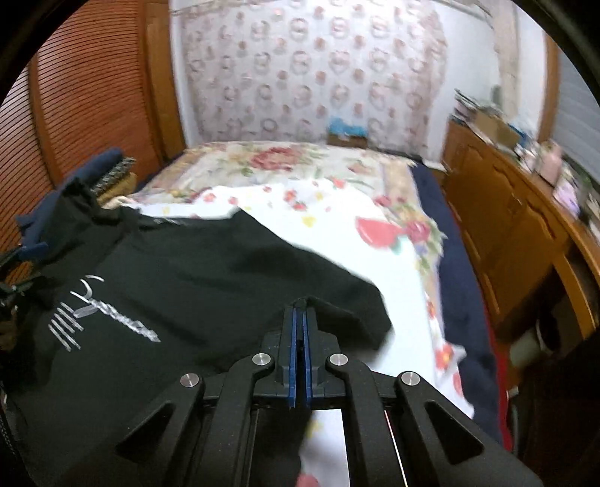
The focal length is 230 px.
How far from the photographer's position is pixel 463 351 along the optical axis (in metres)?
0.362

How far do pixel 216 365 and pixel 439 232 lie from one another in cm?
75.8

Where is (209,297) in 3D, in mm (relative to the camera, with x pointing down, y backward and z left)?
(38, -195, 81)

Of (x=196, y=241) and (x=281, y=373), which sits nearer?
(x=281, y=373)

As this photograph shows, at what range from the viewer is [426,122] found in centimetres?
145.7

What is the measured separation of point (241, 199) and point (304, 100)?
1414mm

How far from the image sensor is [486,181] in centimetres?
100.6

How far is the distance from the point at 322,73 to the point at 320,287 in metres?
1.873

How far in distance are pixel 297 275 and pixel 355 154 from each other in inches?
44.06

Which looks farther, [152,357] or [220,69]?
[220,69]

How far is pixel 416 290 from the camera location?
212 mm

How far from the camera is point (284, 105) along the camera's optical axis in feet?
5.332

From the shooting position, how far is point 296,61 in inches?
52.70

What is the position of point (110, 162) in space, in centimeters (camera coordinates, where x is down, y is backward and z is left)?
(-17.2, -29.5, 35.0)

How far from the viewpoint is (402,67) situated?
119.3cm

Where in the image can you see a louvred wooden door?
(86, 97)

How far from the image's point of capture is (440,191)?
89.6 centimetres

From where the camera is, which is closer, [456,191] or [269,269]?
[269,269]
